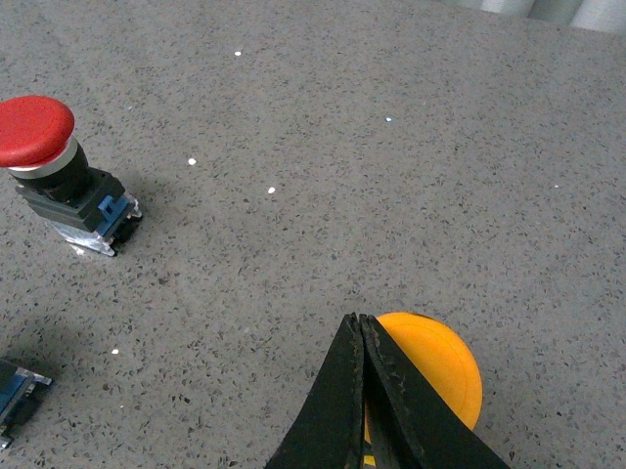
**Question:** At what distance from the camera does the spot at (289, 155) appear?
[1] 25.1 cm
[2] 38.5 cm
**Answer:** 1

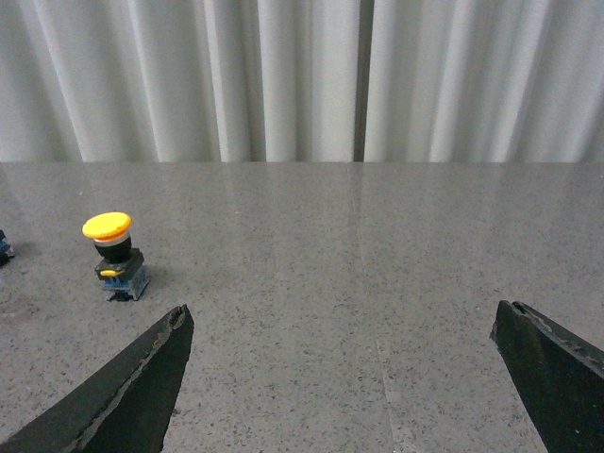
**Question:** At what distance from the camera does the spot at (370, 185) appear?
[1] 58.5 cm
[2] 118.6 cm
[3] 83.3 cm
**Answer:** 1

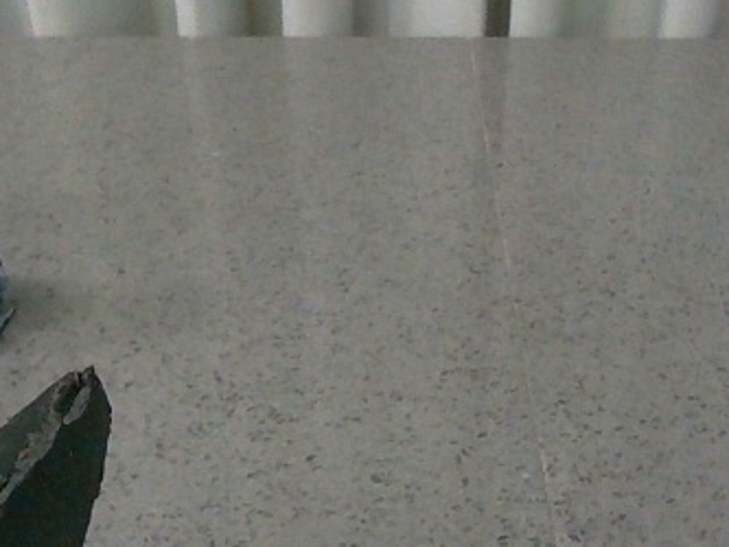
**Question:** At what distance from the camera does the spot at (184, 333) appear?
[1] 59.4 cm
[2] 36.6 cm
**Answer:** 2

